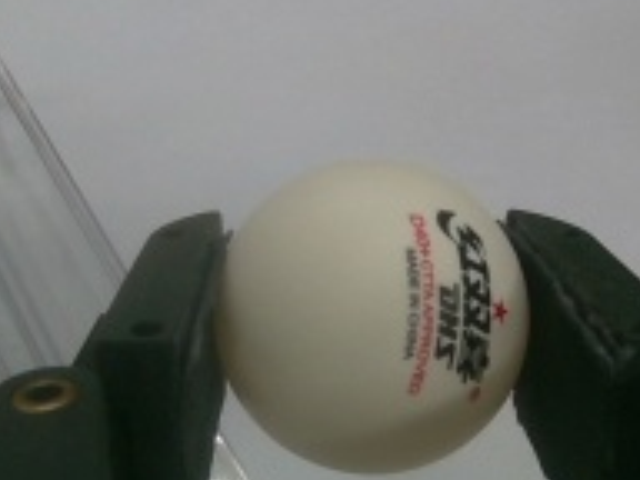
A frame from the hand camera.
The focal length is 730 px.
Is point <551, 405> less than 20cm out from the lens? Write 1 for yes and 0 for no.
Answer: 1
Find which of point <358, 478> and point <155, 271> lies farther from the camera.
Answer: Point <358, 478>
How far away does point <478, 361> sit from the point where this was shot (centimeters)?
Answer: ~8cm
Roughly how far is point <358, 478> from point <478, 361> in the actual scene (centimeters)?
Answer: ~15cm
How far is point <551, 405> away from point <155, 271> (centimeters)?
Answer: ~5cm
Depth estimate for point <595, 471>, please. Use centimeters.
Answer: ~7cm
